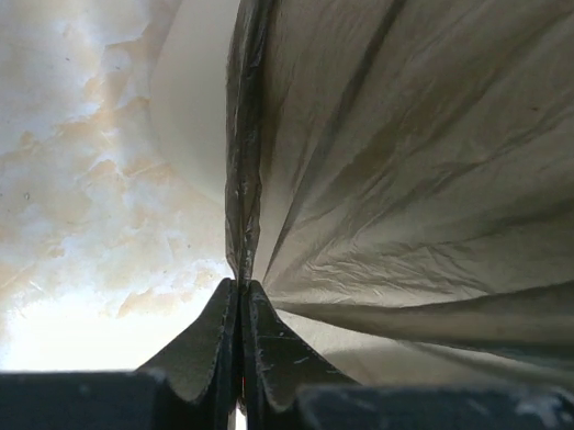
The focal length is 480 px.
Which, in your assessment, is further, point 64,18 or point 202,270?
point 202,270

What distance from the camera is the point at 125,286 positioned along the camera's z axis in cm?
23.5

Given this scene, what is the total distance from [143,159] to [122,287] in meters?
0.066

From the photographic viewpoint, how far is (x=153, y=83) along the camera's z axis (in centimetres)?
23.1

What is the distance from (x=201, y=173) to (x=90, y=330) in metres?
0.098

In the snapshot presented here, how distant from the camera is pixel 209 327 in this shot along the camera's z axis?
0.100 meters

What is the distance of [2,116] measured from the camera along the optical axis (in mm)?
196

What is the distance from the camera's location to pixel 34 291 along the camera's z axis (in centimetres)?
21.1

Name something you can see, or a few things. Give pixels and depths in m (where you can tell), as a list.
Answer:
- cream trash bin (190, 97): 0.239 m
- bag (470, 129)

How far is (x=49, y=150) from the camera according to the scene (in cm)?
20.8

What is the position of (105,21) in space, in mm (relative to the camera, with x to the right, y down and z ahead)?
(-85, -90, 216)

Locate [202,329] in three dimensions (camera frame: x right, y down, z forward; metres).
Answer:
(-0.018, 0.025, 0.100)

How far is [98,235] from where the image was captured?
0.224 meters

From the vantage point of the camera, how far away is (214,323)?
0.341 feet

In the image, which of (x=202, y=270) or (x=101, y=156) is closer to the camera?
(x=101, y=156)

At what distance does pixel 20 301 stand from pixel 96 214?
0.174ft

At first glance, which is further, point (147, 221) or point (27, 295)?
point (147, 221)

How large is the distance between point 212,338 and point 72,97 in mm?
164
